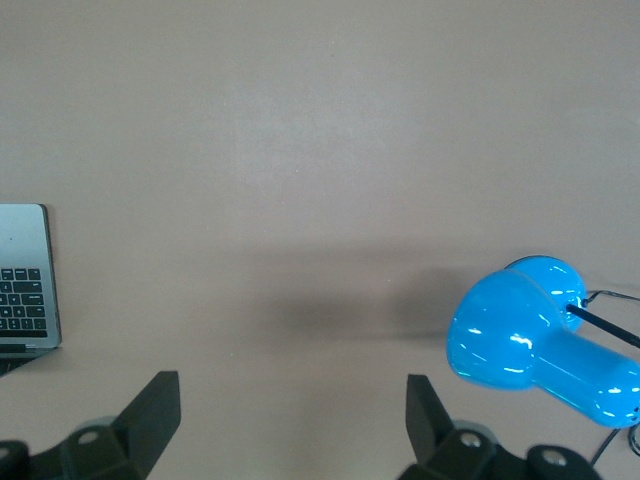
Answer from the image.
the camera and the laptop at (25, 280) less than 90 centimetres apart? Write 1 for yes and 0 for no.
1
Camera distance of pixel (489, 49)?
approximately 51.0 centimetres
What depth would a depth sensor at the camera report for pixel (328, 431)?
approximately 59.5 centimetres
What's the camera's distance to pixel (113, 317)?
approximately 56.6 centimetres
Could you estimate how far pixel (308, 224) is from the camera?
approximately 54.6 centimetres
How far does pixel (354, 450) lie from the point of view of this shot?
approximately 60.0 centimetres
What's the depth of pixel (424, 358) in this frame?
approximately 57.7 centimetres
In this image, is pixel (275, 205) over 20 centimetres away from the camera? Write 1 for yes and 0 for no.
1
